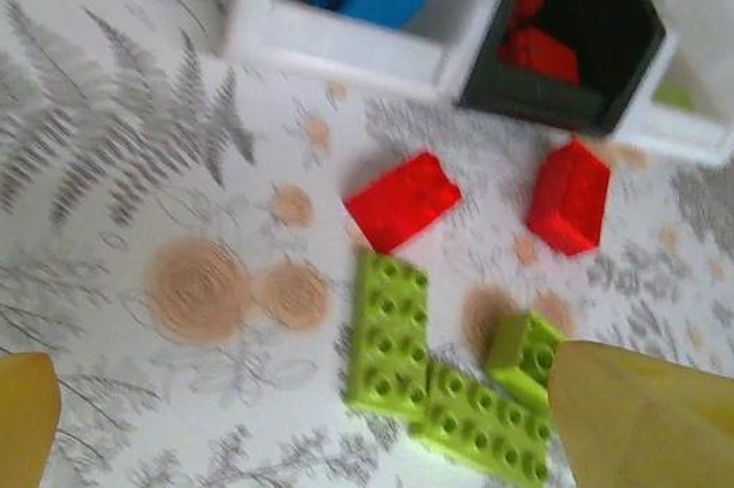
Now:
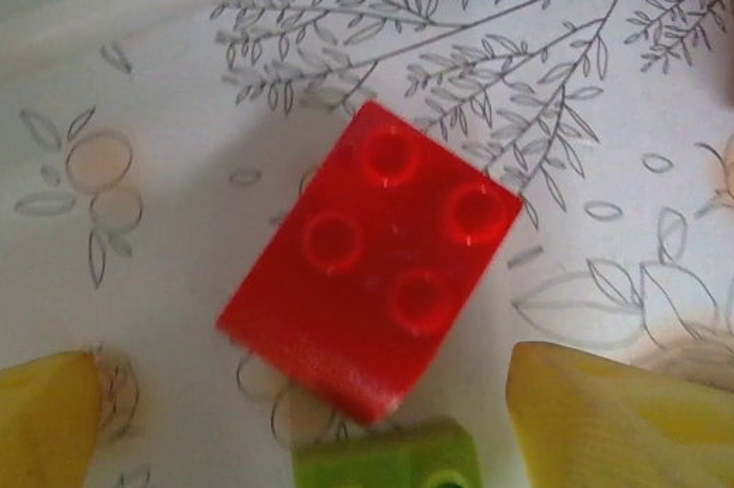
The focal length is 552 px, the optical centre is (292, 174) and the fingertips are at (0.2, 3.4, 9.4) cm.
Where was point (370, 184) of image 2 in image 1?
[424, 172]
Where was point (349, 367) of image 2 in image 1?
[402, 217]
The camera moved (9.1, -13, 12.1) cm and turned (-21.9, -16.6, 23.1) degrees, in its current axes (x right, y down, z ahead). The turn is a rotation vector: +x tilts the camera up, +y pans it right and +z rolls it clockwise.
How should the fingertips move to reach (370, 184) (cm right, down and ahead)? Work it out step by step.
Match in image 1: (424, 172)
Lens distortion: small
Without the rotation = (424, 172) rotated by (21.9, 16.6, -23.1) degrees = (570, -165)
Parallax in y = -165 - 184 = -349 px
Pixels from centre = -165 - 174 = -339 px
Depth = (focal length · move down - pixels from centre · move ahead) / parallax = (552 · (-13) - (-339) · 12.1) / (-349) = (-7176 - (-4101.9)) / (-349) = -3074.1 / (-349) = 8.8 cm
Right of the camera = (x - centre x) · depth / focal length = (370 - 292) · 8.8 / 552 = 1.2 cm
Down from the camera = (y - centre y) · depth / focal length = (184 - 174) · 8.8 / 552 = 0.2 cm
Offset = (right, down, depth) - fingertips = (1.2, 0.2, 8.8) - (0.2, 3.4, 9.4) = (1.0, -3.2, -0.6) cm
Would closing now pinch that exact spot? no
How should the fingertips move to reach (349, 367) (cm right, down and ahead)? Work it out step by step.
Match in image 1: (402, 217)
Lens distortion: small
Without the rotation = (402, 217) rotated by (21.9, 16.6, -23.1) degrees = (558, -96)
Parallax in y = -96 - 367 = -463 px
Pixels from centre = -96 - 174 = -270 px
Depth = (focal length · move down - pixels from centre · move ahead) / parallax = (552 · (-13) - (-270) · 12.1) / (-463) = (-7176 - (-3267)) / (-463) = -3909 / (-463) = 8.4 cm
Right of the camera = (x - centre x) · depth / focal length = (349 - 292) · 8.4 / 552 = 0.9 cm
Down from the camera = (y - centre y) · depth / focal length = (367 - 174) · 8.4 / 552 = 2.9 cm
Offset = (right, down, depth) - fingertips = (0.9, 2.9, 8.4) - (0.2, 3.4, 9.4) = (0.7, -0.5, -1.0) cm
Would closing now pinch that exact spot? yes
